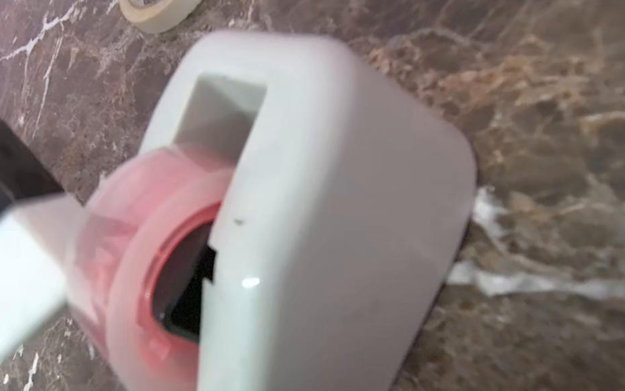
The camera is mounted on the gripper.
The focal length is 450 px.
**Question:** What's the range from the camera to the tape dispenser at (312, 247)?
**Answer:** 7.5 centimetres

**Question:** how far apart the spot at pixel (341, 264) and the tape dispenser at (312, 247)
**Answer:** 0.8 centimetres

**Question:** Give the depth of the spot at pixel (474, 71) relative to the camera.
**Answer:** 11.3 centimetres

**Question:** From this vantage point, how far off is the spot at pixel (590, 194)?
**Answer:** 9.2 centimetres

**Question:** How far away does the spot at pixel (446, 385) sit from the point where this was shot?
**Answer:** 9.6 centimetres

